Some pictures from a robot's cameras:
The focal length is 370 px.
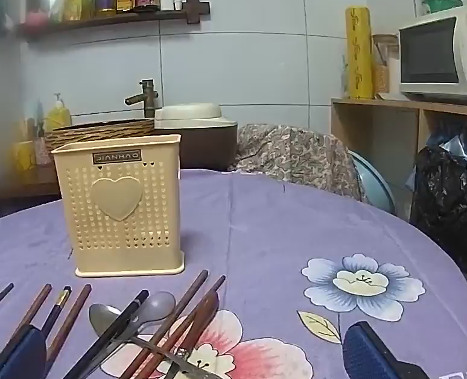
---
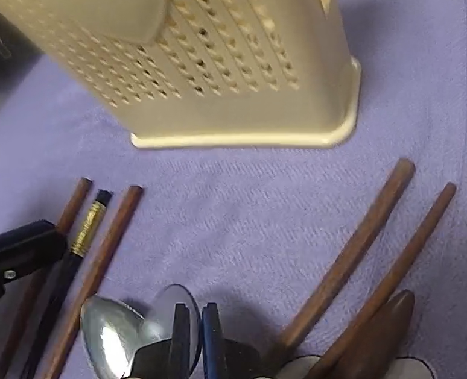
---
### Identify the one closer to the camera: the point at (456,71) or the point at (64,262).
Between the point at (64,262) and the point at (456,71), the nearer to the camera turns out to be the point at (456,71).

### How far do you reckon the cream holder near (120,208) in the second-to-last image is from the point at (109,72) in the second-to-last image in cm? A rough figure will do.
The cream holder near (120,208) in the second-to-last image and the point at (109,72) in the second-to-last image are 115 centimetres apart.

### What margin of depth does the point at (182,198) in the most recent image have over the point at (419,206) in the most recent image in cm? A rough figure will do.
The range offset of the point at (182,198) in the most recent image beyond the point at (419,206) in the most recent image is 5 centimetres.

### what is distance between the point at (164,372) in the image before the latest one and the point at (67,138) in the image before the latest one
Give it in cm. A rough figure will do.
A straight line from the point at (164,372) in the image before the latest one to the point at (67,138) in the image before the latest one would be 91 centimetres long.

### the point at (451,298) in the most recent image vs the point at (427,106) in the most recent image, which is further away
Between the point at (451,298) in the most recent image and the point at (427,106) in the most recent image, the object deeper in the scene is the point at (427,106) in the most recent image.

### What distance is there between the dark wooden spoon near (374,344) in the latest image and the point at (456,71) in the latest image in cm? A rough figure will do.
In the real scene, the dark wooden spoon near (374,344) in the latest image and the point at (456,71) in the latest image are separated by 14 centimetres, point to point.

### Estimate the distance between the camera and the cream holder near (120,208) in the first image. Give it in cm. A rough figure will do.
The camera's distance to the cream holder near (120,208) in the first image comes out to 39 centimetres.

